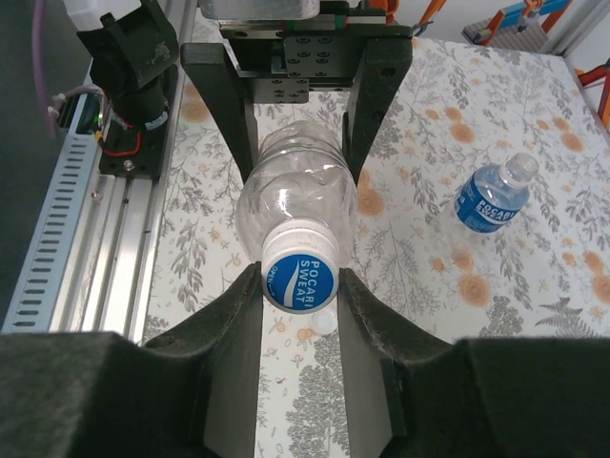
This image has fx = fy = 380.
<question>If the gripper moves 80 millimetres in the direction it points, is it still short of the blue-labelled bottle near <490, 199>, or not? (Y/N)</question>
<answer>Y</answer>
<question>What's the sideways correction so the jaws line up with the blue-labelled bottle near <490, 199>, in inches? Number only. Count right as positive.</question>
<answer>7.4</answer>
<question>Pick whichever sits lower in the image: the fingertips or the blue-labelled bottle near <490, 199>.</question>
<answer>the fingertips</answer>
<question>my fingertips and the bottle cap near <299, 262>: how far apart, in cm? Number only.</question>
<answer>1.7</answer>
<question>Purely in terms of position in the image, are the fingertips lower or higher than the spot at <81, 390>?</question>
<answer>higher</answer>
